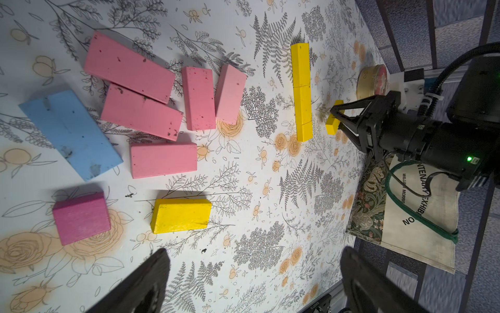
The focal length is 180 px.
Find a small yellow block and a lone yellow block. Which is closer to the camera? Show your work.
Small yellow block: at (333, 124), depth ≈ 34.0 cm
Lone yellow block: at (181, 215), depth ≈ 19.3 cm
Comparison: 19.3 < 34.0
Closer to the camera: lone yellow block
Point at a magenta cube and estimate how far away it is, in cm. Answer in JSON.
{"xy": [81, 217], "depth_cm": 13.9}
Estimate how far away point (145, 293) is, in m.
0.080
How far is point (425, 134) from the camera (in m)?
0.231
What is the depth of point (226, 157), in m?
0.236
